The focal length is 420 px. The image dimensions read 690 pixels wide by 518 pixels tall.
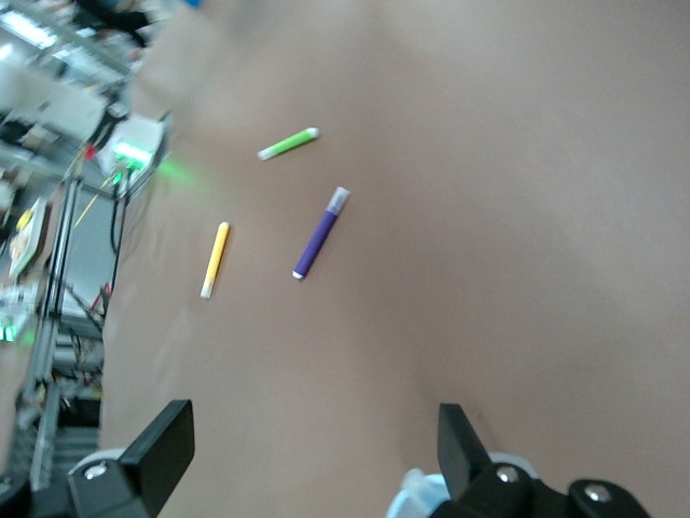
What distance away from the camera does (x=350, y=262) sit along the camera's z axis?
503mm

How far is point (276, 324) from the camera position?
1.844 feet

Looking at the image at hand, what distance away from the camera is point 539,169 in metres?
0.376

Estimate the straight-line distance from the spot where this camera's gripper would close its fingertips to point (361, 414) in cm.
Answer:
28.2

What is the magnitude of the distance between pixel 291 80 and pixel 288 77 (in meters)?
0.020

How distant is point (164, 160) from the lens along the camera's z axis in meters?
1.061

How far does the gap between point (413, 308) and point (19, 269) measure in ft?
6.850

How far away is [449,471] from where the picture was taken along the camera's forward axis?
132 mm

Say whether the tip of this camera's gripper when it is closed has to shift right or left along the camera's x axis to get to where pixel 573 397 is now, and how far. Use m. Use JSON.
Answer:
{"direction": "right", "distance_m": 0.178}

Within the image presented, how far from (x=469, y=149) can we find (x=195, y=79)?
91.1 cm

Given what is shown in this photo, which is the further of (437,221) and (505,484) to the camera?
(437,221)

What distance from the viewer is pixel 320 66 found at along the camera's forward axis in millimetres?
684

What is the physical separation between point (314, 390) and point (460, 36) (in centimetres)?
45.1

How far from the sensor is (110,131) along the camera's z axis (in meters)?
1.048

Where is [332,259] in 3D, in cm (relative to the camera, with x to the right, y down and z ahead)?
(-1.9, -0.1, 52.5)

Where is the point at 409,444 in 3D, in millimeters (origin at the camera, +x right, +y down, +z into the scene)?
(57, 169, 383)

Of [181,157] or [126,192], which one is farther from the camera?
[126,192]

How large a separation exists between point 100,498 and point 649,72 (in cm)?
44.1

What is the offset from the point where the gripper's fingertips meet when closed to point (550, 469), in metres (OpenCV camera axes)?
(0.159, 0.093, 0.138)

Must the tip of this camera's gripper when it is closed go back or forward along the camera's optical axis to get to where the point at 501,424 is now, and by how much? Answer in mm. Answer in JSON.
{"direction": "forward", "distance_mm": 170}

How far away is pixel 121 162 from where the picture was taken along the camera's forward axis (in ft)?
3.533

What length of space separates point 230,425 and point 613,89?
577 millimetres

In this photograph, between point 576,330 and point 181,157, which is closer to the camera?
point 576,330

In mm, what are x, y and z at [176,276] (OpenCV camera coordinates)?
(-335, 31, 813)

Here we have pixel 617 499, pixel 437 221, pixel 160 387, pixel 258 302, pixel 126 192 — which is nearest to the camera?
pixel 617 499

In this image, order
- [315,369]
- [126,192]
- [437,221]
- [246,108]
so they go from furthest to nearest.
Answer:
[126,192] > [246,108] > [315,369] > [437,221]

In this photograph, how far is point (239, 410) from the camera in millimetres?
560
